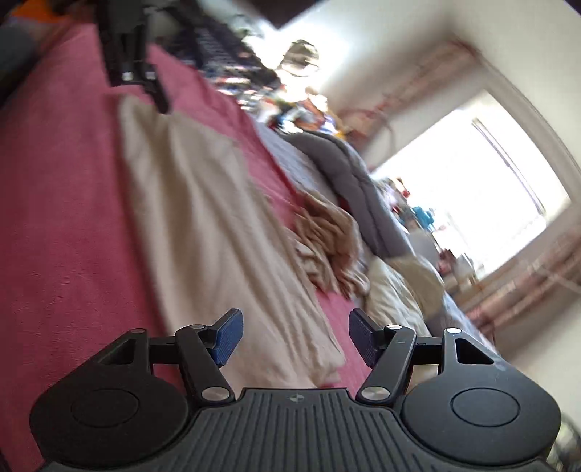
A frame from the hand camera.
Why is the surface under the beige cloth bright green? It isn't green; it's red.
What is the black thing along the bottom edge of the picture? The robot's gripper
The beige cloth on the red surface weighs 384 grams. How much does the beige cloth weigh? The beige cloth weighs 384 grams.
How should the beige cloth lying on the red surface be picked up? Pinch a loose fold of the fabric and lift it gently so it doesn't snag.
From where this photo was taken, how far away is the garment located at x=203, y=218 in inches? 10.5 inches.
